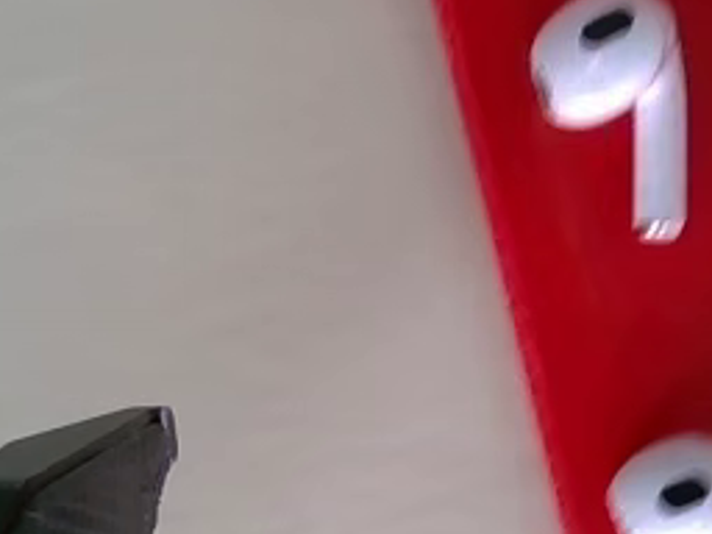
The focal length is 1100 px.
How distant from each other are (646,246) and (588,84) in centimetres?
3.0

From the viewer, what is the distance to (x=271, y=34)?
0.195m

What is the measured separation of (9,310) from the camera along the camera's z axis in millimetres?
199

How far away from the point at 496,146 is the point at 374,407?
0.166 ft

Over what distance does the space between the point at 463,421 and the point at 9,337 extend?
0.264 feet

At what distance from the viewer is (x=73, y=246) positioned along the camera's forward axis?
19.9 centimetres

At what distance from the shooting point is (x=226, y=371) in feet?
0.643

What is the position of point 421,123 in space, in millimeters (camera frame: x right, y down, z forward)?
(12, -25, 194)

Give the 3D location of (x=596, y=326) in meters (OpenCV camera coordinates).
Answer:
(0.041, 0.010, 0.186)

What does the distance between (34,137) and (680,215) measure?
0.366ft

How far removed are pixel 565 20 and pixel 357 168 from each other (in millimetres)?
44

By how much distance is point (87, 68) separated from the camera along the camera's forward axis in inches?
7.80

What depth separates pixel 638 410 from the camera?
0.185 metres

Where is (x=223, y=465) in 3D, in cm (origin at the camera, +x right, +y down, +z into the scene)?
(-2.3, 3.5, 19.6)

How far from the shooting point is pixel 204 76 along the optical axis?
7.74 inches

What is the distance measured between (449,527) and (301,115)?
7.7 centimetres

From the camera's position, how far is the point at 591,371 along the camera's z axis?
0.609 ft

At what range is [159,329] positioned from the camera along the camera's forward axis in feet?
0.647
